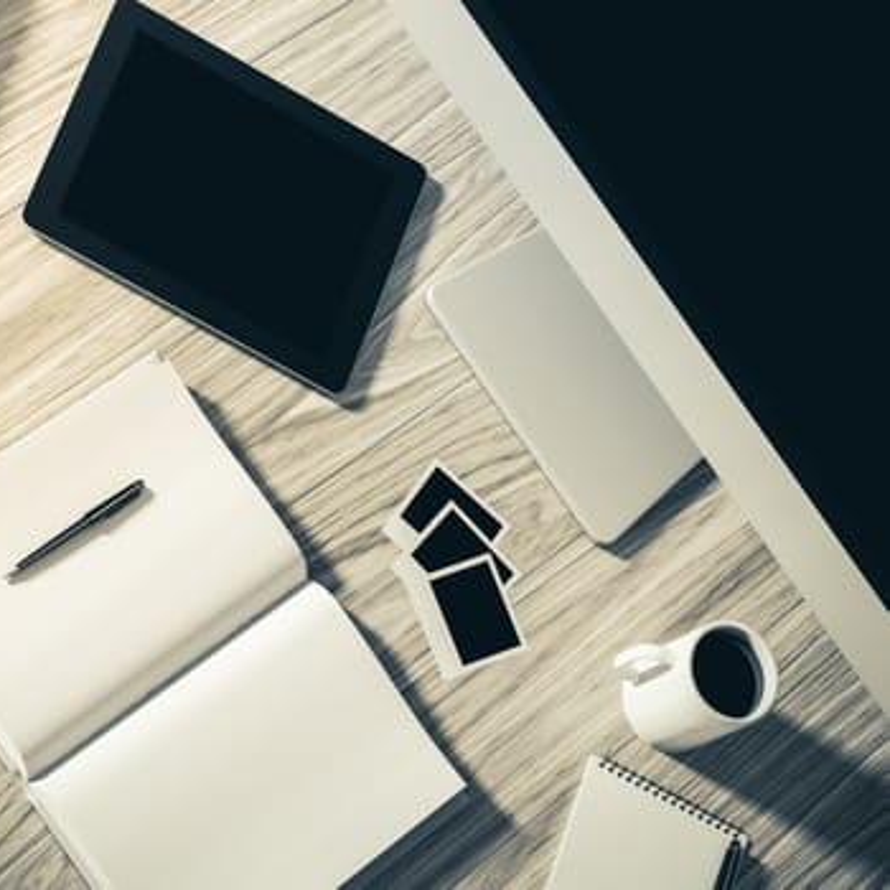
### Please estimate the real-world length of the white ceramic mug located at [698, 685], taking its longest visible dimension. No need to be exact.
0.1 meters.

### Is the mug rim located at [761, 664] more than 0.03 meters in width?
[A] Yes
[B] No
[A]

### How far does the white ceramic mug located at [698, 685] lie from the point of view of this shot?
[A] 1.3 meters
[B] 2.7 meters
[A]

